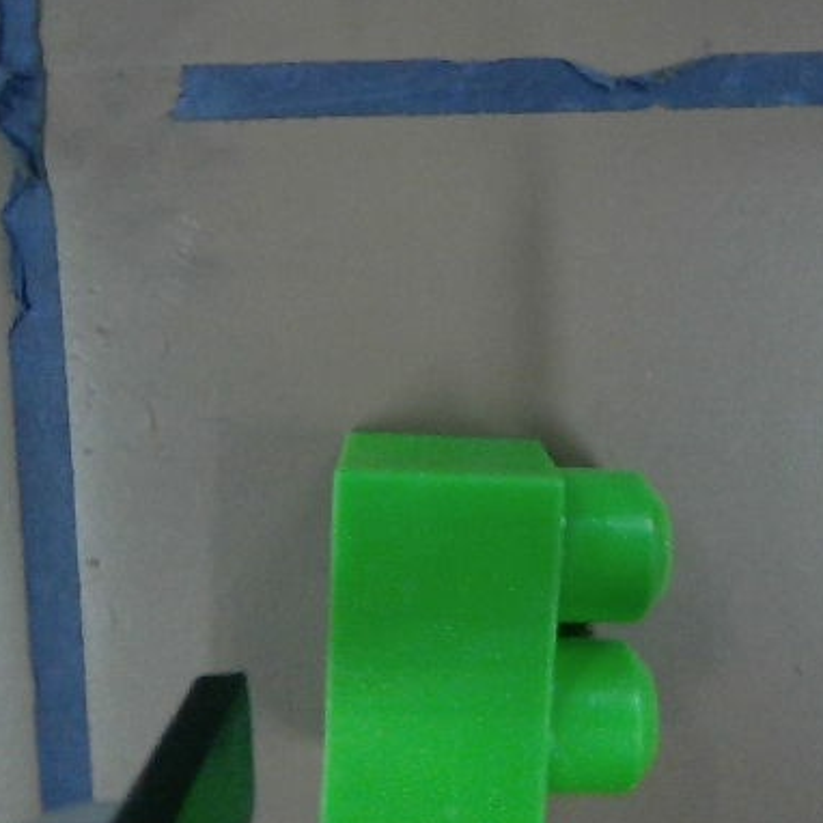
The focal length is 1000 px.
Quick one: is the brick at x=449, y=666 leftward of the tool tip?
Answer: yes
